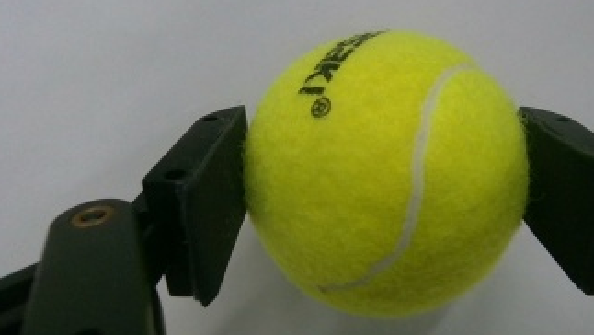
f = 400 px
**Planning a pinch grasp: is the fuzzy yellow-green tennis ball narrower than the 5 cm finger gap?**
no

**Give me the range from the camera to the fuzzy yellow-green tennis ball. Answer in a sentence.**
The scene depth at the fuzzy yellow-green tennis ball is 7.7 cm.

